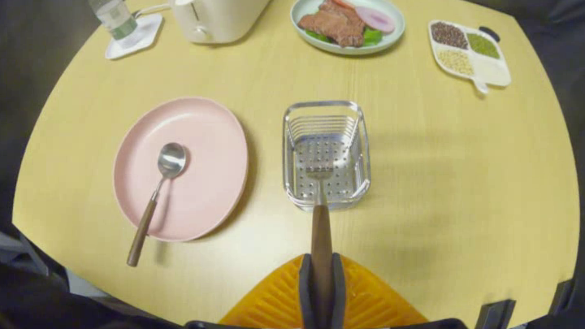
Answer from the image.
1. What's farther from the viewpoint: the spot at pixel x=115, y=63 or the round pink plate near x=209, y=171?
The spot at pixel x=115, y=63.
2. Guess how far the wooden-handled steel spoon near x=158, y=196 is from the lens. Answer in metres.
0.320 metres.
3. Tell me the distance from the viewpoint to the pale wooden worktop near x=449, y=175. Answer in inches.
12.3 inches.
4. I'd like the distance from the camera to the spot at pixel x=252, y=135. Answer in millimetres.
359 millimetres.
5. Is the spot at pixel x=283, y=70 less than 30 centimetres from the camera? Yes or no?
No.
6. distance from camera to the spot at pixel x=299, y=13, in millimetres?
413 millimetres.
